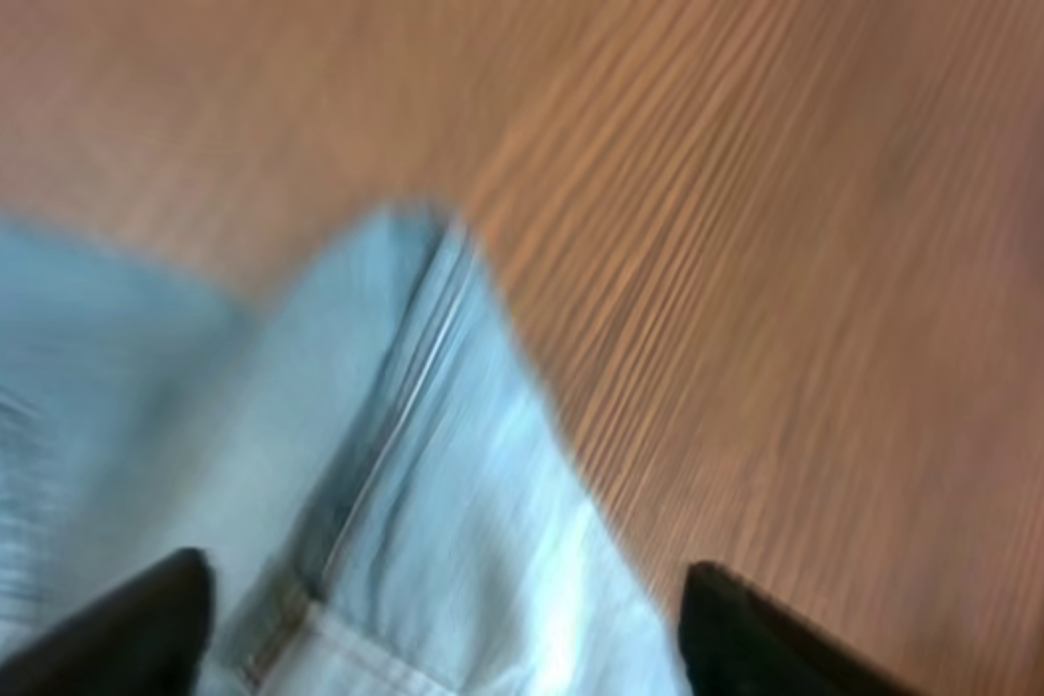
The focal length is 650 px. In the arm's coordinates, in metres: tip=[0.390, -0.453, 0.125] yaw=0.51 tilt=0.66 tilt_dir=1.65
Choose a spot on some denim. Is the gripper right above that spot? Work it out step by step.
Denim: pixel (129, 422)
Going straight down, the gripper lands at: (331, 506)
Error right in the image ≈ -0.063 m
Error up in the image ≈ 0.026 m
Image right, in the arm's axes = (cos(yaw), sin(yaw)) = (cos(0.51), sin(0.51)) = (0.873, 0.488)
Image up, in the arm's axes = (-sin(yaw), cos(yaw)) = (-0.488, 0.873)
Move = error right × image right + error up × image up = -0.063 × (0.873, 0.488) + 0.026 × (-0.488, 0.873) = (-0.068, -0.008) m
Target = tip + move = (0.390, -0.453) + (-0.068, -0.008) = (0.322, -0.461) m
Length of the move = √((-0.068)² + (-0.008)²) = 0.068 m
Lined up (within 0.02 m)? 0.068 ≥ 0.02, so no
